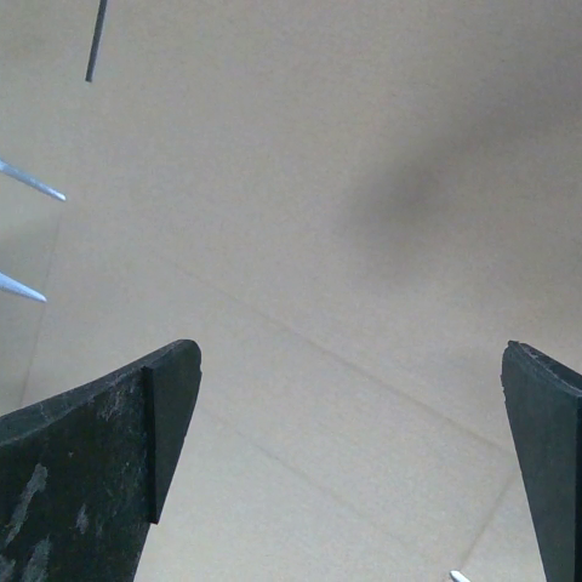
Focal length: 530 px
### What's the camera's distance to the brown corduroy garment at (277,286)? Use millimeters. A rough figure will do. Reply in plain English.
I can't spot any brown corduroy garment.

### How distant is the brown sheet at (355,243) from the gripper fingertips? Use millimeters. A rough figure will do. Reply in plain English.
It's 74mm.

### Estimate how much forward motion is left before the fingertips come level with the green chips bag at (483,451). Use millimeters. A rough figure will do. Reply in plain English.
The camera can't see the green chips bag from here.

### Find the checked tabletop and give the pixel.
I don't see the checked tabletop anywhere in the frame.

